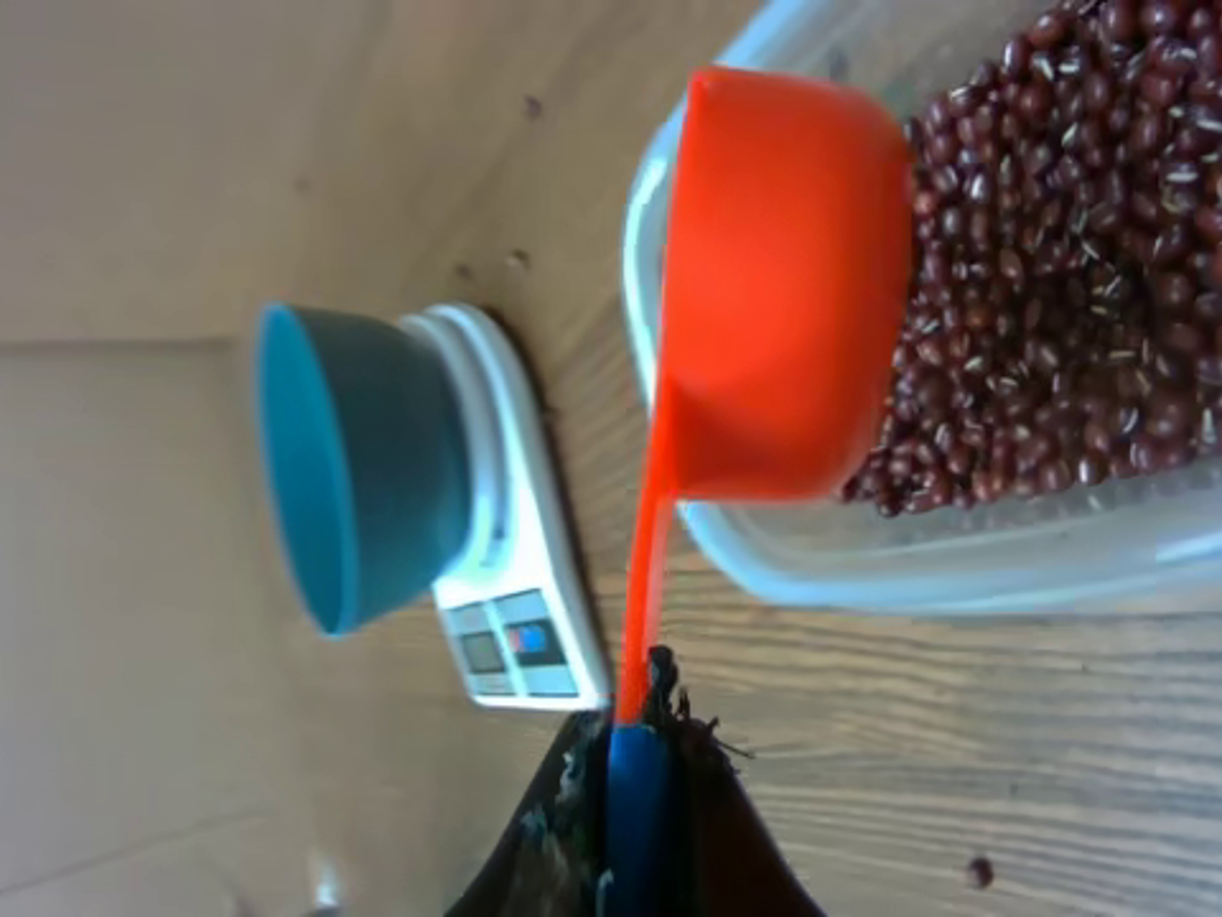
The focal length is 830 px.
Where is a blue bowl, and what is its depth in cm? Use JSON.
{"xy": [352, 390], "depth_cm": 35.0}
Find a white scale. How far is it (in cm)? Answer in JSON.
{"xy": [510, 599], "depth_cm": 42.3}
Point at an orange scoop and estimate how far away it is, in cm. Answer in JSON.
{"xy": [787, 225], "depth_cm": 9.7}
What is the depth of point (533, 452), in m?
0.395
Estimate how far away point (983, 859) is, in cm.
23.4
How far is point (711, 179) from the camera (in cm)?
9.8
